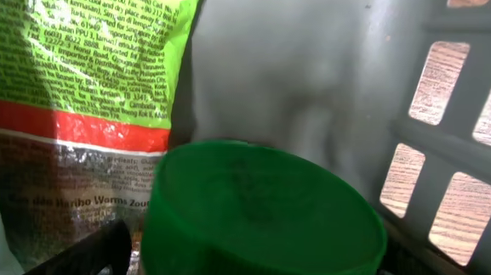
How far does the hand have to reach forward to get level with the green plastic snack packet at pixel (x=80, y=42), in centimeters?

0.8

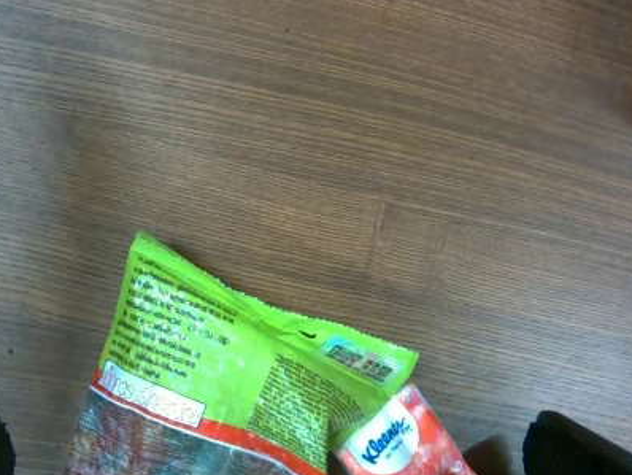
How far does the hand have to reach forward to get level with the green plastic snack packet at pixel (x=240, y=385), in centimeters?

10.5

